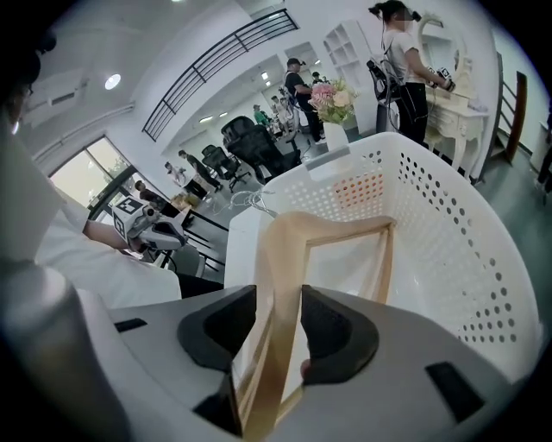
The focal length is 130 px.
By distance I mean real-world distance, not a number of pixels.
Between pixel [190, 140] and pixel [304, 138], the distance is 4.2 m.
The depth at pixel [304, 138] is 2.8 m.
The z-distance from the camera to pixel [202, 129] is 3.7 m.
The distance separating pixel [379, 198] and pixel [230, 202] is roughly 2.7 m.
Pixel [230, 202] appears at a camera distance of 2.6 m.
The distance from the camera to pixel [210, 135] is 4.0 m.
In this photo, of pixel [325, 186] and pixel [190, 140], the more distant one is pixel [190, 140].
